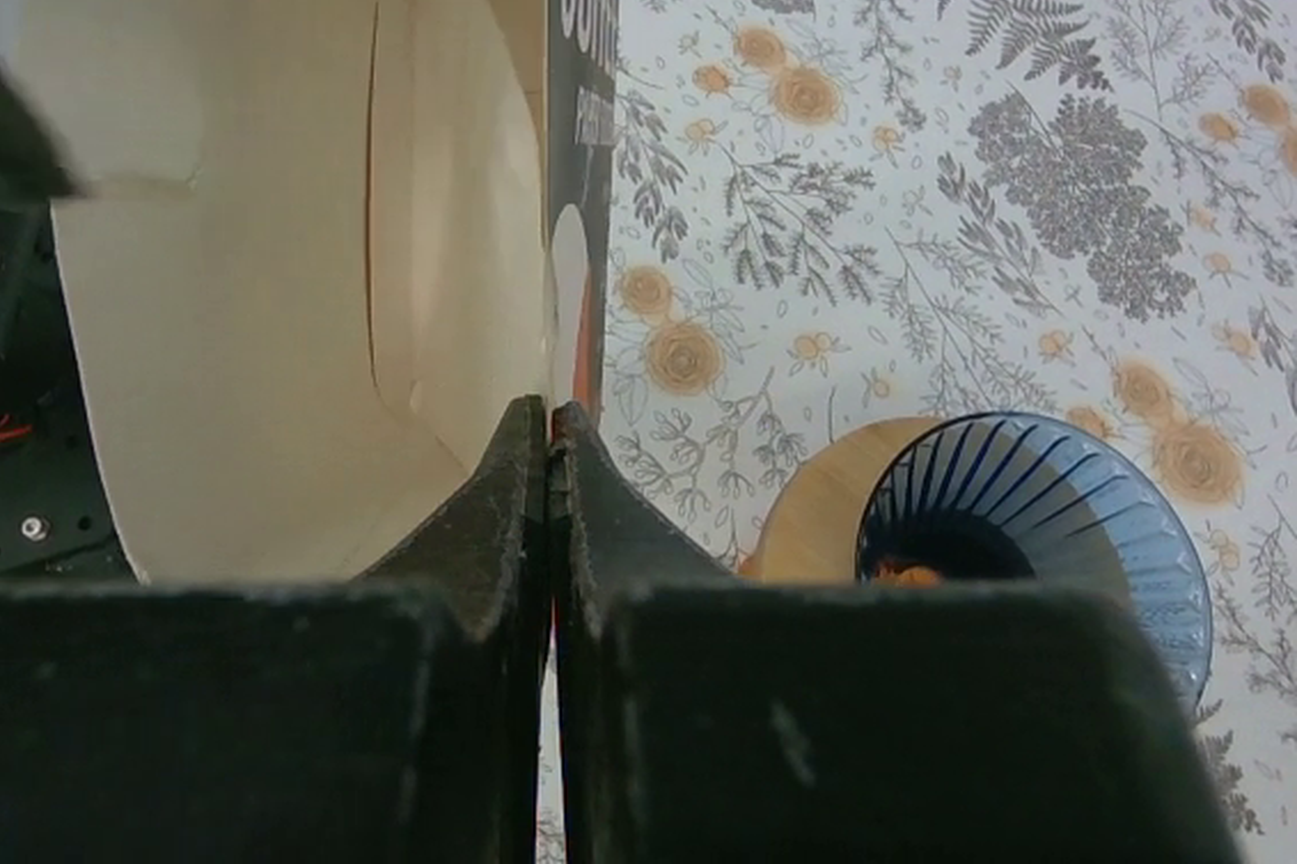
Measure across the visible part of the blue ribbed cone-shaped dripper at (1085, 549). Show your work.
True size: about 8.8 cm
Endpoints: (888, 471), (1207, 598)
Size in the image = sqrt((1207 - 888)^2 + (598 - 471)^2) = 343 px
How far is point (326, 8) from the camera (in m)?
0.182
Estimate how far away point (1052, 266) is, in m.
0.489
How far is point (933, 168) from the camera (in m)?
0.509
